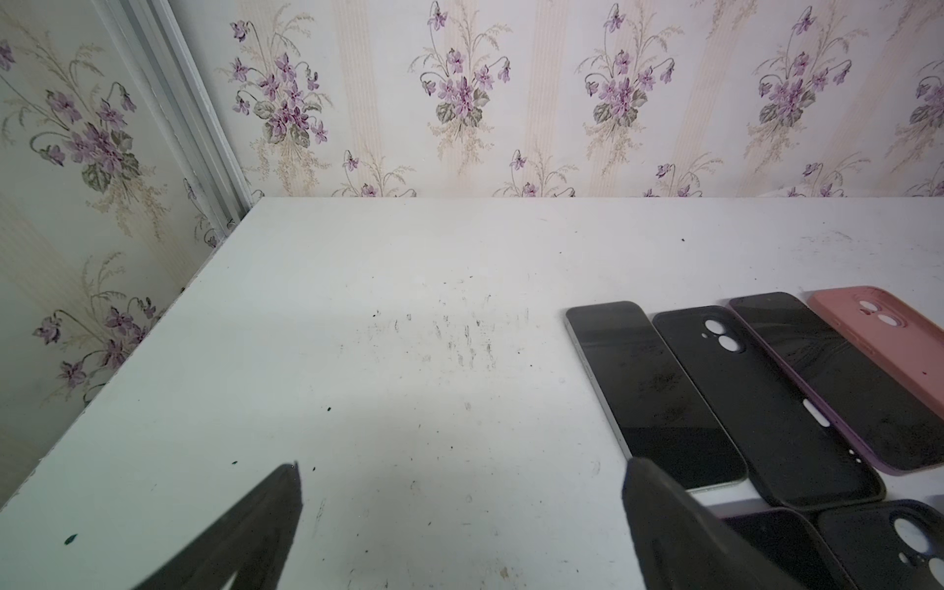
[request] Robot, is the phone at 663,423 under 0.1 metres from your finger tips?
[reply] No
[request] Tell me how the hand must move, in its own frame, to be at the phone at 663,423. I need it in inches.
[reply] 5.5 inches to the right, 3.6 inches down, 4.1 inches forward
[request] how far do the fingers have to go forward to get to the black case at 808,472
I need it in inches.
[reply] 2.9 inches
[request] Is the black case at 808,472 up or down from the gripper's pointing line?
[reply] Down
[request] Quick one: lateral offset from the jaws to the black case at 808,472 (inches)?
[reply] 8.6 inches to the right
